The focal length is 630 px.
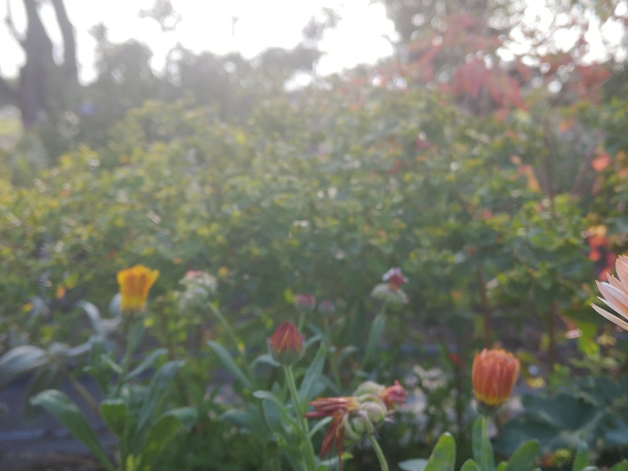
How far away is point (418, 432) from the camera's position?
1.60 meters

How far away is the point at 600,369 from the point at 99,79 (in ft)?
23.6

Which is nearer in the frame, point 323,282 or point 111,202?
point 323,282

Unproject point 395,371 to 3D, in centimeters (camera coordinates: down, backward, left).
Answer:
(35, -158, -21)

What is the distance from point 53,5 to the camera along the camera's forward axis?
963 centimetres

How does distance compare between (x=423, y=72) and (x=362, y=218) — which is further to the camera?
(x=423, y=72)

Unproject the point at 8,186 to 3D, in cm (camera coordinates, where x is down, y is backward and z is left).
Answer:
(-19, -257, 119)

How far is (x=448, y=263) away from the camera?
1453 millimetres

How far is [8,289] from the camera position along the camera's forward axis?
175 cm

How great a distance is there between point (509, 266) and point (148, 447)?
0.87 metres

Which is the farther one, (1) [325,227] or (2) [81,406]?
(2) [81,406]

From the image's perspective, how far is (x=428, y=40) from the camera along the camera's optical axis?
2748 millimetres

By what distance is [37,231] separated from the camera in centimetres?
190

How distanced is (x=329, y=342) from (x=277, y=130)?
51.4 inches

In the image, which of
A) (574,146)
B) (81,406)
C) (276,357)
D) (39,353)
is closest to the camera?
(276,357)

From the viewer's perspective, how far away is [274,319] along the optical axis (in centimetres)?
152

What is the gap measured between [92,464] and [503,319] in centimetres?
140

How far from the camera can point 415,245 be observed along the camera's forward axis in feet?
4.95

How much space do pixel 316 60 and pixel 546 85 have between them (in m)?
2.66

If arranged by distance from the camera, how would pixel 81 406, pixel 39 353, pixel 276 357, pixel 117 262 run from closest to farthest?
pixel 276 357, pixel 39 353, pixel 117 262, pixel 81 406

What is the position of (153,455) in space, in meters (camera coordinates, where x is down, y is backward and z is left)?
(0.40, -1.16, 0.29)

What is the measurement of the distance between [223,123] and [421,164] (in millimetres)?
969

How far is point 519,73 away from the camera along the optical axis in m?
2.34
